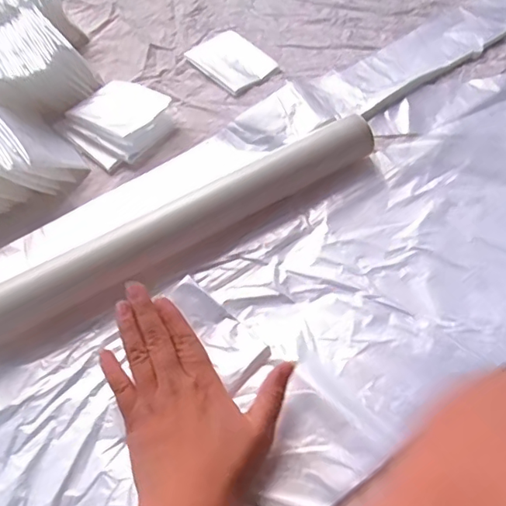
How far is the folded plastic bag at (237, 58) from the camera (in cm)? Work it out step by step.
Edge pixels: (184, 53), (278, 67)
Actual span: about 10.0 cm
Apparent span = sqrt((278 - 184)^2 + (67 - 53)^2) = 95 px
Focal length: about 530 px
Depth = focal length * actual span / apparent span = 530 * 10.0 / 95 = 55.8 cm
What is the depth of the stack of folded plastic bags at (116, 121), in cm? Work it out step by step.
Edge pixels: (91, 159), (169, 96)
Actual span: about 9.6 cm
Apparent span = sqrt((169 - 91)^2 + (159 - 96)^2) = 100 px
Depth = focal length * actual span / apparent span = 530 * 9.6 / 100 = 50.9 cm
